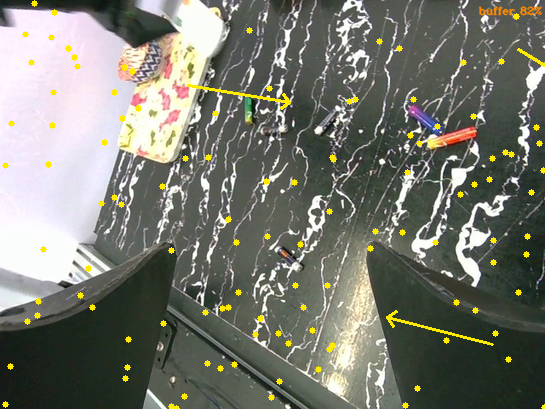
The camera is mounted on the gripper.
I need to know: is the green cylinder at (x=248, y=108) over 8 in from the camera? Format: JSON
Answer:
{"value": true}
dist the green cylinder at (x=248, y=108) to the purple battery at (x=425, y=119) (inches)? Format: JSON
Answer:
{"value_in": 10.3}
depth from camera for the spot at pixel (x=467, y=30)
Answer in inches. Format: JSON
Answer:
{"value_in": 13.6}
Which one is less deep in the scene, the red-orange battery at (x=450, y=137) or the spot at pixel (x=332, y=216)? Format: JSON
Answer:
{"value": "red-orange battery at (x=450, y=137)"}
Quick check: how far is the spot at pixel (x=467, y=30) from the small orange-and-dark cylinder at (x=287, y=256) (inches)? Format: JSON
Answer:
{"value_in": 12.4}
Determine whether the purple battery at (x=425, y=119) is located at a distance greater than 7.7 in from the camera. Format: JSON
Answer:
{"value": true}
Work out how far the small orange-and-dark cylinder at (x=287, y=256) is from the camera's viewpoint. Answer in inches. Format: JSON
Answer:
{"value_in": 16.3}
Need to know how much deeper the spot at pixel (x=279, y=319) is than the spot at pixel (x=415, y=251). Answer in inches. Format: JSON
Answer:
{"value_in": 3.1}
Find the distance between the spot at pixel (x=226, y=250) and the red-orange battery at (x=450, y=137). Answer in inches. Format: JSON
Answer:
{"value_in": 12.7}
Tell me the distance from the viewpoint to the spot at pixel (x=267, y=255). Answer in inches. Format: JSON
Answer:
{"value_in": 17.5}
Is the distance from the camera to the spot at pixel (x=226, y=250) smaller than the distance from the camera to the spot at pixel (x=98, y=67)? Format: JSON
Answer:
{"value": true}
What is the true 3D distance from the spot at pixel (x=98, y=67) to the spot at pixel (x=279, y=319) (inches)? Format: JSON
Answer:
{"value_in": 25.1}
